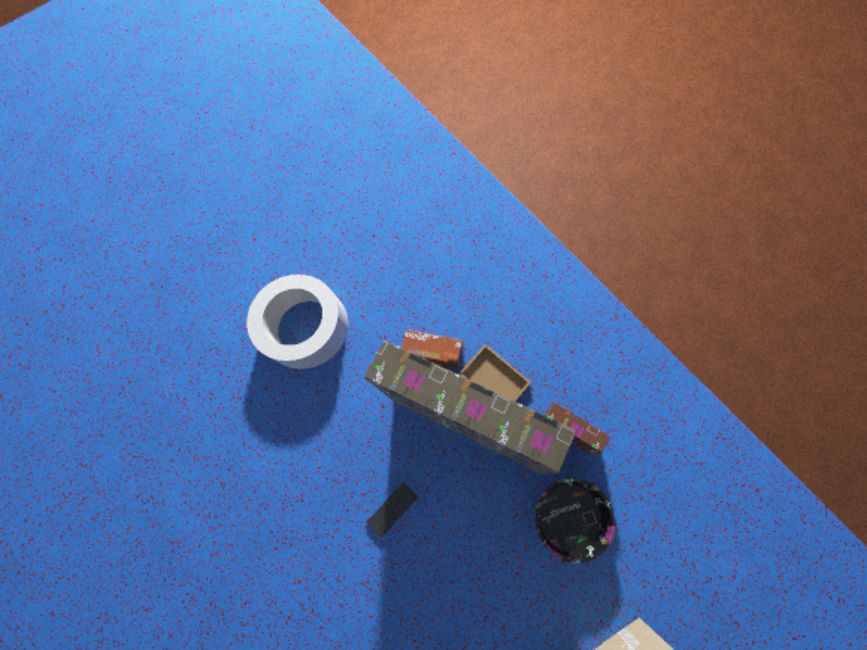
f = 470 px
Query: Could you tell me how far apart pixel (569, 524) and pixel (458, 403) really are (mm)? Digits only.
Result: 233
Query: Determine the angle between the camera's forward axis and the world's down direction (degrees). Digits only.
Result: 18
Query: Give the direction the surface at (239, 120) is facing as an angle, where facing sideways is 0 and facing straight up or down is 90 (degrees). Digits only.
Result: 90
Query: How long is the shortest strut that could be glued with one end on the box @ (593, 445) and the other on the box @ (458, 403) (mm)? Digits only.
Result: 12
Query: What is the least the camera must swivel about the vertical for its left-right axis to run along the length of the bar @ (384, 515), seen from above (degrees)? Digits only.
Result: 46
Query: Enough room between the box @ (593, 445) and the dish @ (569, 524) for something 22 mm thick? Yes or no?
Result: Yes
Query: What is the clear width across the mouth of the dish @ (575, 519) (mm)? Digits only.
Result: 82
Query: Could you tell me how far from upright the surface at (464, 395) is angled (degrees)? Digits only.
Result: 90
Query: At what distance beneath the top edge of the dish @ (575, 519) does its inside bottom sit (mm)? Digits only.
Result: 29
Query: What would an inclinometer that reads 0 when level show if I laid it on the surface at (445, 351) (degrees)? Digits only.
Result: 0
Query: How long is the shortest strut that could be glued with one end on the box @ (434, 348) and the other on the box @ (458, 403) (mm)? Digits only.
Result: 18
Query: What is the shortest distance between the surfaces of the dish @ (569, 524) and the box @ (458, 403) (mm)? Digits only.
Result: 17
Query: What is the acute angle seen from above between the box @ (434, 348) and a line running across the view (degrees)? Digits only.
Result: 13
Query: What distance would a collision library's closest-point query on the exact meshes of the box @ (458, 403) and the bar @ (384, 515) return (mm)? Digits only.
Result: 81
